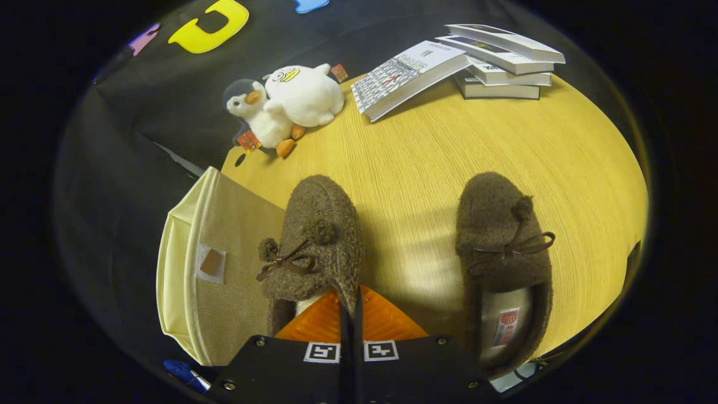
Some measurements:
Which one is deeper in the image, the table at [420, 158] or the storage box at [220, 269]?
The table

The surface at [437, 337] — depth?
0.065m

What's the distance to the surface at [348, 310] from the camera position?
0.104m

